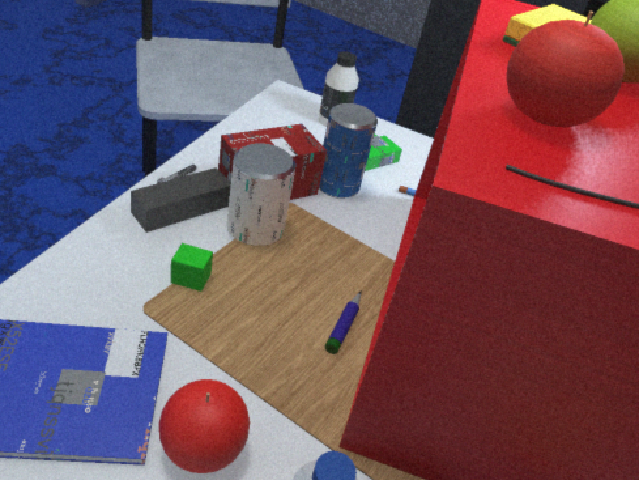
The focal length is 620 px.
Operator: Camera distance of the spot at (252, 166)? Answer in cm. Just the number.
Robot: 70.9
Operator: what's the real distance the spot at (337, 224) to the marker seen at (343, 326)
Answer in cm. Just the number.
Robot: 19.9
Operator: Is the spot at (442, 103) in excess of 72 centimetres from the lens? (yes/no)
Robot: Yes
